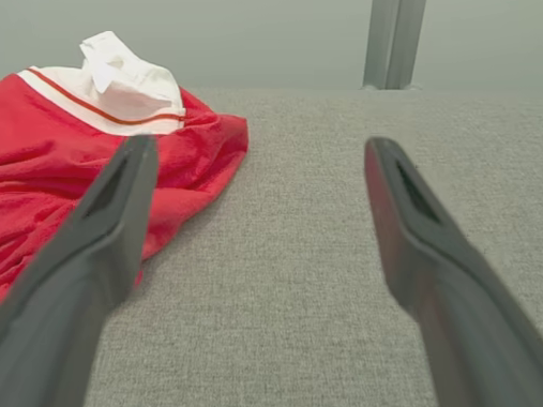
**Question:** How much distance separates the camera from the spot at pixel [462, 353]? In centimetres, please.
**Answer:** 7.1 centimetres

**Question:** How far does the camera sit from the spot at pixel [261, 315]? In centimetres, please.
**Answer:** 26.2 centimetres

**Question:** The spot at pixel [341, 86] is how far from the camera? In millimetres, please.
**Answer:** 792 millimetres

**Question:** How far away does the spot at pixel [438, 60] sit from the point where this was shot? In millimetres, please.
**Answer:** 776 millimetres

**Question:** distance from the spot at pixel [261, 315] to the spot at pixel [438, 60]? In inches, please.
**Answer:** 25.0 inches

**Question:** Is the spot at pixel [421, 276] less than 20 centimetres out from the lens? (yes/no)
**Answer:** yes

